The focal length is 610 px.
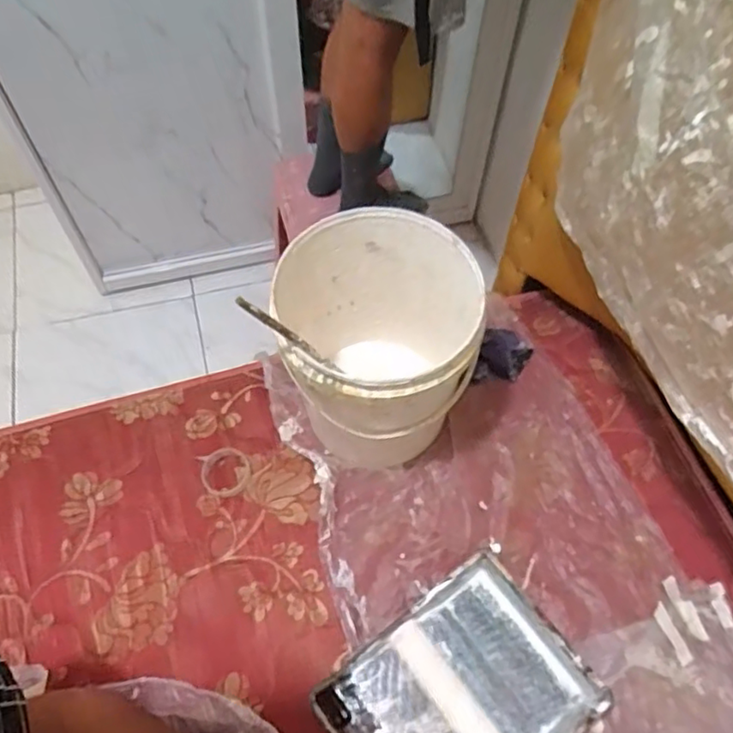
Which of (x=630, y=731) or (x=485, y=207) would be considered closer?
(x=630, y=731)

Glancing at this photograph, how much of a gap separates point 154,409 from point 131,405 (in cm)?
4.5

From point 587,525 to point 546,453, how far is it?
0.464 ft

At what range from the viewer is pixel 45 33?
1166 mm

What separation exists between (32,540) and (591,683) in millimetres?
909

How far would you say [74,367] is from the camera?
63.82 inches

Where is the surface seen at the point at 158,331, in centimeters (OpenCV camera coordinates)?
(-54.0, -9.0, 161.1)

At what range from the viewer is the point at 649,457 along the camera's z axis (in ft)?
3.58

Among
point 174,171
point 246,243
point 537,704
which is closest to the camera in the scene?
point 537,704

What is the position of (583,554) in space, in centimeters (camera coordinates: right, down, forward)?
(36.3, 31.5, 99.9)

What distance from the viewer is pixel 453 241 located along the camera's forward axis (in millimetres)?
906

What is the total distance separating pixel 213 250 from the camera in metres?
1.74

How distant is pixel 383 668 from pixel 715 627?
1.736 ft

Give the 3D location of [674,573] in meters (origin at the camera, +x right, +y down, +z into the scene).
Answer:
(0.506, 0.341, 0.974)

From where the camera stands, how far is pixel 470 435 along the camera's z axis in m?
1.10

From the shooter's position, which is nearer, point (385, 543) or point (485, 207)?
point (385, 543)

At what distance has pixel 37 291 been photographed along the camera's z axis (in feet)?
5.52

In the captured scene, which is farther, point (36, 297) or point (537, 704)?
point (36, 297)

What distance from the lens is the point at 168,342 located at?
1607mm

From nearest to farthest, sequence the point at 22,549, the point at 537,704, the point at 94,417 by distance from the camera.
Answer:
the point at 537,704, the point at 22,549, the point at 94,417

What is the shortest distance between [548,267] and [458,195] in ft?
2.59

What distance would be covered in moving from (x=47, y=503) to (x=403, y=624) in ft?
2.06

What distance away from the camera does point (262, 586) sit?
998mm
